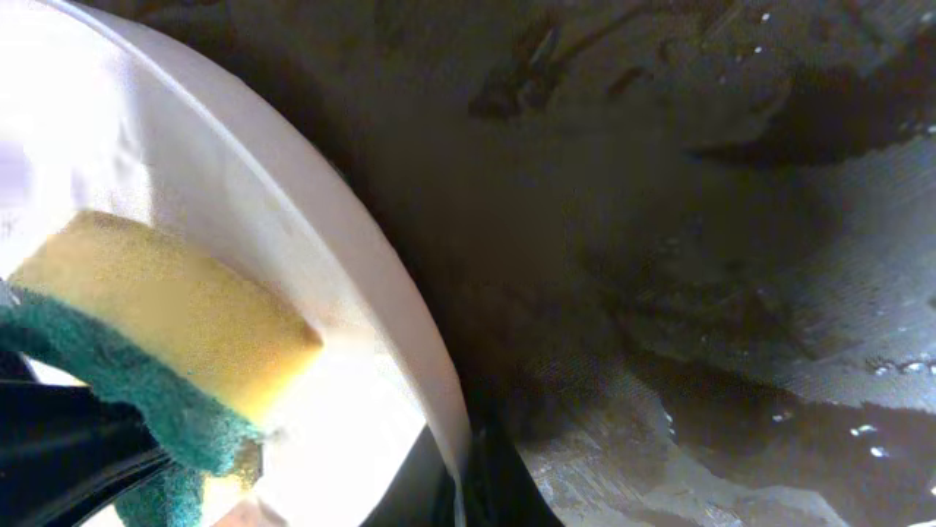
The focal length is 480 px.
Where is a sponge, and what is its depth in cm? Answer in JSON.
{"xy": [163, 337], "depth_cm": 11.4}
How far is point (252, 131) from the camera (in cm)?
8.4
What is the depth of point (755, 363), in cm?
6.4
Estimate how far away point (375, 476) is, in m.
0.128
